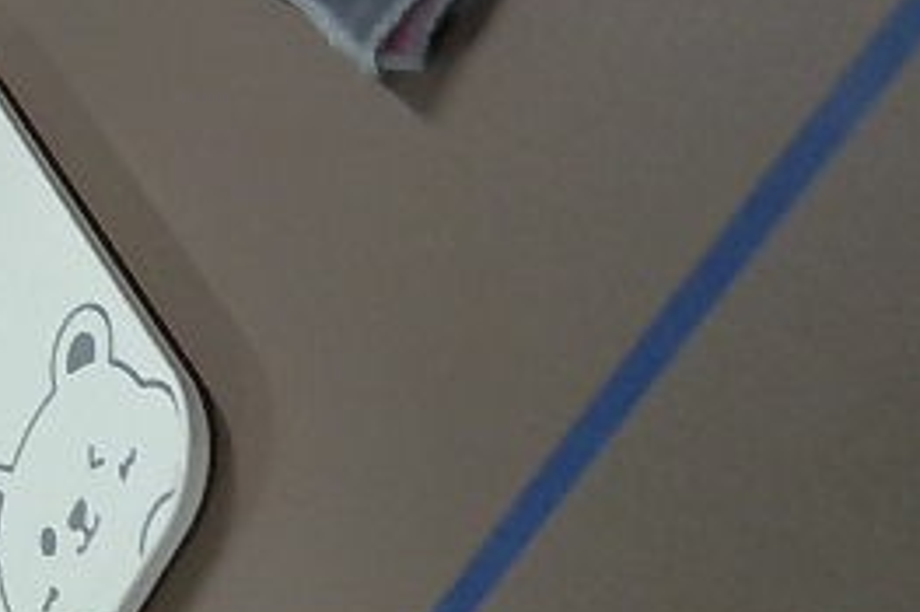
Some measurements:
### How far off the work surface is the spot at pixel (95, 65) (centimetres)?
0.0

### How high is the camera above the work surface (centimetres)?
27.9

